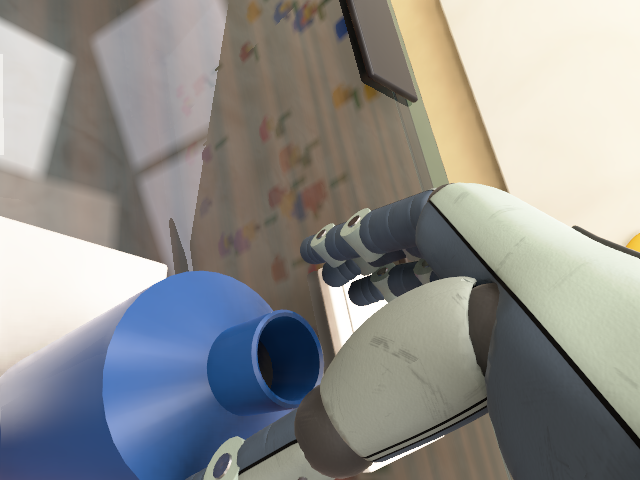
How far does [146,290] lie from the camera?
13.8 cm

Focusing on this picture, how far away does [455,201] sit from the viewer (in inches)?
4.21

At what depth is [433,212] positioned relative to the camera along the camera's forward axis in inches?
4.34

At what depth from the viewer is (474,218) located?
97 millimetres

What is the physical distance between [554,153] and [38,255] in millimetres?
1460

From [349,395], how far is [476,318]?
2.7cm

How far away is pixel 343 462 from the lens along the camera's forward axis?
0.088 meters

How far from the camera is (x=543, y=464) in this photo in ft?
0.199

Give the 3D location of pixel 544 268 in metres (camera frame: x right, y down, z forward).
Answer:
(0.035, 0.004, 0.072)

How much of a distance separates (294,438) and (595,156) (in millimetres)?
1491

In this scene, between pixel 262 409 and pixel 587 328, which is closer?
pixel 587 328

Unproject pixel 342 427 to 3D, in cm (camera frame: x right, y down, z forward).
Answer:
(0.4, 3.5, 8.6)

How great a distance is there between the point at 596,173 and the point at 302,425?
1.478m

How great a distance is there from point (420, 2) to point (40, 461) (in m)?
2.022

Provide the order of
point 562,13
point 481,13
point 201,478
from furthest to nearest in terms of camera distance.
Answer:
point 481,13
point 562,13
point 201,478

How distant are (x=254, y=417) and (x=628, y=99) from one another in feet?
4.949

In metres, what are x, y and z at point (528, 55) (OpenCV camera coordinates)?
(0.669, -0.592, 1.474)

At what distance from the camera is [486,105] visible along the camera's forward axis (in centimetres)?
155.6

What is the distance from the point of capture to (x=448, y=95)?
5.617ft

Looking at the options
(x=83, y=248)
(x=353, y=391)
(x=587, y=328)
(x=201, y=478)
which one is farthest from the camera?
(x=83, y=248)

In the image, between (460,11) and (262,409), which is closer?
(262,409)

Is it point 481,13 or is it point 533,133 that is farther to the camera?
point 481,13

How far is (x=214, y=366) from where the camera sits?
0.408 feet
